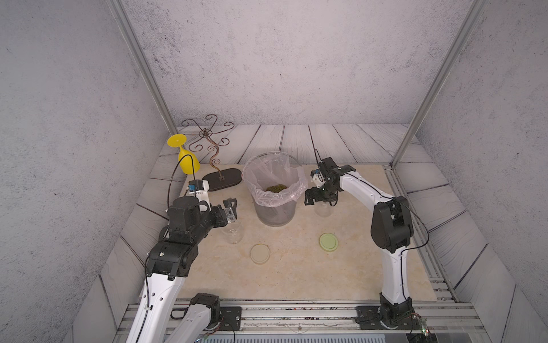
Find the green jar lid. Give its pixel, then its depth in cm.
(328, 241), 92.6 cm
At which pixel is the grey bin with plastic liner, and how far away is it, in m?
(262, 170), 0.932 m
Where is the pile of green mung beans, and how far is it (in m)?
(279, 187), 1.028 m
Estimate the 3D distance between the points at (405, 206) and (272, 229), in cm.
56.6
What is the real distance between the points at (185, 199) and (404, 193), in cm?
110.3
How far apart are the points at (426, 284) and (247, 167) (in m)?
0.82
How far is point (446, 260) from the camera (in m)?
0.89
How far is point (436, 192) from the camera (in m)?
0.94
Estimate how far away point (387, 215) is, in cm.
55.2
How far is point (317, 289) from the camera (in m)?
0.82
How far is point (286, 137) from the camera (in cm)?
114.1
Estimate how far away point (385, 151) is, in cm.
121.5
